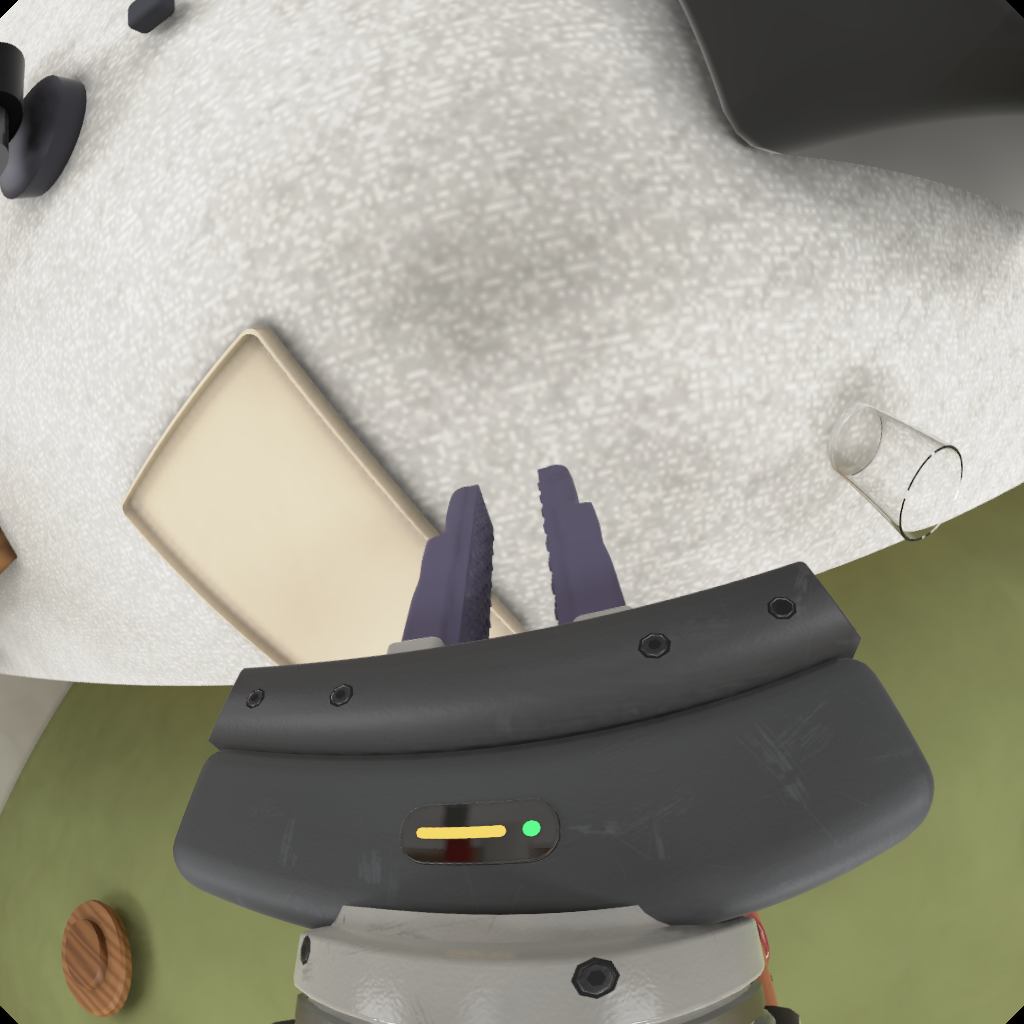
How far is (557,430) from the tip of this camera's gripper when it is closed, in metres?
0.115

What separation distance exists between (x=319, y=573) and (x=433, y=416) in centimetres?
15.5

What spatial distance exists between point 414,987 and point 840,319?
13.58 inches

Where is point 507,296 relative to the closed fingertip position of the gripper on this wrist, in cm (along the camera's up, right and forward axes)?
(11.3, -0.3, 6.1)

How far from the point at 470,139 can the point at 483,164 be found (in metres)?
0.017

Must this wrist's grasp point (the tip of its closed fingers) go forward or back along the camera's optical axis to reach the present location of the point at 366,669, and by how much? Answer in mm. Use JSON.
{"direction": "back", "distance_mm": 85}

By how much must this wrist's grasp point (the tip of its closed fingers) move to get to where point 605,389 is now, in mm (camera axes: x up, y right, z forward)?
(68, 54, 89)

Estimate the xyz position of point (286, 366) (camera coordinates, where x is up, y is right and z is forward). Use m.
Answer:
(0.083, -0.128, 0.211)

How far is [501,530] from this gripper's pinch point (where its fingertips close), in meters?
0.140

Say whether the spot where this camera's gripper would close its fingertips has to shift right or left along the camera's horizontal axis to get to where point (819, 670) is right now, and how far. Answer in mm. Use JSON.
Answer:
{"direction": "right", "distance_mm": 40}

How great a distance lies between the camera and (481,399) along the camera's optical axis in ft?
0.803

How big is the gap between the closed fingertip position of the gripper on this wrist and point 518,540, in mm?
145

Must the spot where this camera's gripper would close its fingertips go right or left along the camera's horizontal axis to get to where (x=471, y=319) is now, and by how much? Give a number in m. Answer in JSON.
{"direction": "left", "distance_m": 0.023}

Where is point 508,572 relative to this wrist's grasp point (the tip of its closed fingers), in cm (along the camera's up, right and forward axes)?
(-4.8, -0.4, 15.8)

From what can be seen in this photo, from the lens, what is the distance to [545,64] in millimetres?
140

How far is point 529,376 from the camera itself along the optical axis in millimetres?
238

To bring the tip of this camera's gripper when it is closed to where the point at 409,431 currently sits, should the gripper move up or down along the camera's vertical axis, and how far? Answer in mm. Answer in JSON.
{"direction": "up", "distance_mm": 45}

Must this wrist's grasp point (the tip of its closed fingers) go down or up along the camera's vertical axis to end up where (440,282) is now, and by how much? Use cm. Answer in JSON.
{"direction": "up", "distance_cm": 12.1}

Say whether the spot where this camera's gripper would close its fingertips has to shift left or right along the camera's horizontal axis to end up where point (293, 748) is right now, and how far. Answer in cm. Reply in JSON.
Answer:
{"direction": "left", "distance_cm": 3.6}

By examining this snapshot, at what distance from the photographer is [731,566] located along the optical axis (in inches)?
12.34
